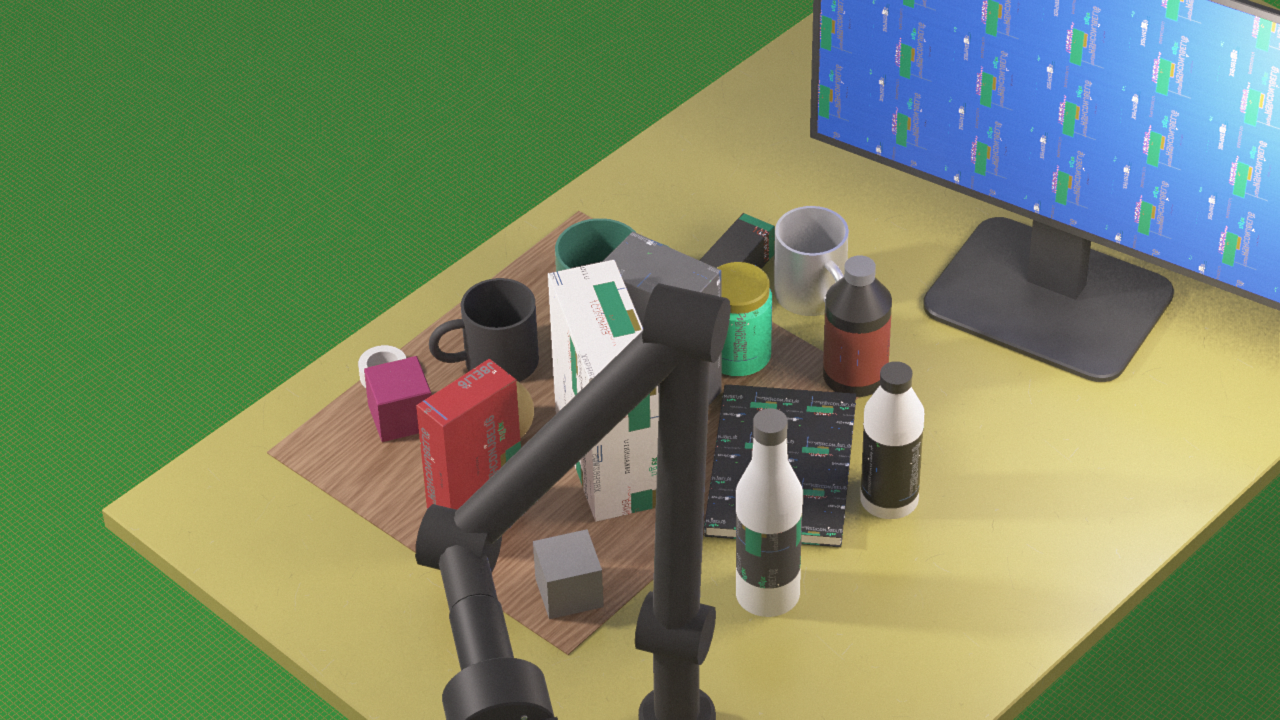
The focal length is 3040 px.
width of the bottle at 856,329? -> 0.06 meters.
